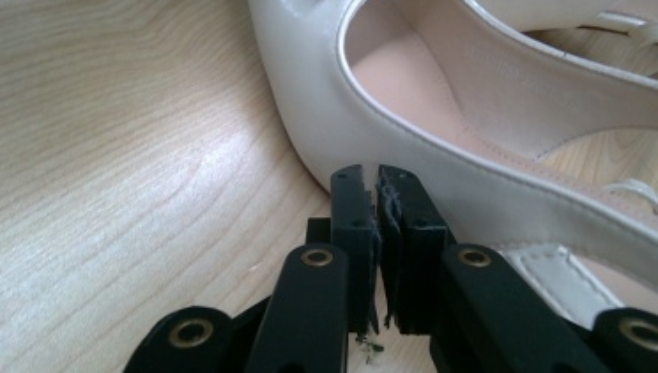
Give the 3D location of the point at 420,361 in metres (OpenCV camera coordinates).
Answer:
(0.030, 0.059, 0.127)

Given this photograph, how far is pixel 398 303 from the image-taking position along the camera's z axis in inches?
3.10

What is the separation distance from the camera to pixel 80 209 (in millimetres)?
105

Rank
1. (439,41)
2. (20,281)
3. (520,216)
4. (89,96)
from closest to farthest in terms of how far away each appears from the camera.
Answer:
(520,216) → (20,281) → (89,96) → (439,41)

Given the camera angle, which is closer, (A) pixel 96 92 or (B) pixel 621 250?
(B) pixel 621 250

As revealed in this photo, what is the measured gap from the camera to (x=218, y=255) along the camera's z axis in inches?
4.49

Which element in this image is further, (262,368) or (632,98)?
(632,98)

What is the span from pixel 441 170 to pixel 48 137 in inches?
4.18

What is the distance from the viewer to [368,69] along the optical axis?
0.148m

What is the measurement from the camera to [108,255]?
4.07 inches

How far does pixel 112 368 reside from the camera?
95mm

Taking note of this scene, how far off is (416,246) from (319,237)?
0.021 m

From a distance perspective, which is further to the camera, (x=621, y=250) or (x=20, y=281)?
(x=20, y=281)

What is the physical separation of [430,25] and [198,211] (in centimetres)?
10.9

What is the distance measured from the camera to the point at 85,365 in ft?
0.307

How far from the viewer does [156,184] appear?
4.50 inches

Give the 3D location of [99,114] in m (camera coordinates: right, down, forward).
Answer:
(-0.068, -0.022, 0.115)

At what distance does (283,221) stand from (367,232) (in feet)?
0.181

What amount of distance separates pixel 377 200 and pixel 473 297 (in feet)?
0.115

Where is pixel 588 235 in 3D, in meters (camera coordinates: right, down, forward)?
(0.046, 0.009, 0.067)

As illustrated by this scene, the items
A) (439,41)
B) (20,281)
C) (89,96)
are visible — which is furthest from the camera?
(439,41)

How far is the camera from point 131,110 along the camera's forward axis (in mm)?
119
